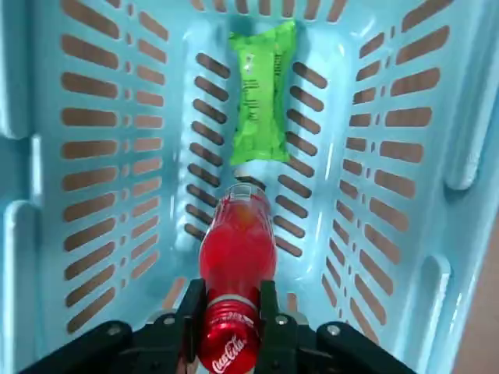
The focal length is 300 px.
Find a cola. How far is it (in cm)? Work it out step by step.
Location: (234, 241)
Edges: (203, 278), (270, 278)
Apparent span = 270 - 203 = 67 px
True span ~ 3.7 cm
Depth = focal length * true span / apparent span = 300 * 3.7 / 67 = 16.6 cm
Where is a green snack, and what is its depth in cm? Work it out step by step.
Location: (258, 97)
Edges: (263, 32), (263, 160)
Apparent span = 160 - 32 = 128 px
True span ~ 11.3 cm
Depth = focal length * true span / apparent span = 300 * 11.3 / 128 = 26.5 cm
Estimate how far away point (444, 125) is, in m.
0.142
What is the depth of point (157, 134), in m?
0.280
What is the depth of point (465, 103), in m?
0.132
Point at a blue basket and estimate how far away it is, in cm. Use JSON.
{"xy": [35, 233], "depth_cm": 16.0}
